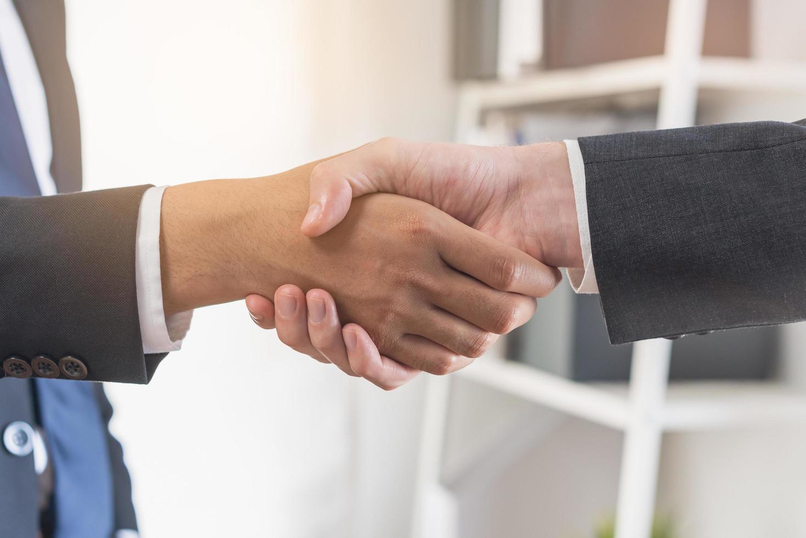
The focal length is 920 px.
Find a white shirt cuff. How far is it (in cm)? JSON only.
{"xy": [152, 283], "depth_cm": 56.4}
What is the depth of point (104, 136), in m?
0.769
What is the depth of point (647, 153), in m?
0.543
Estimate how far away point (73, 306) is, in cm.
54.4
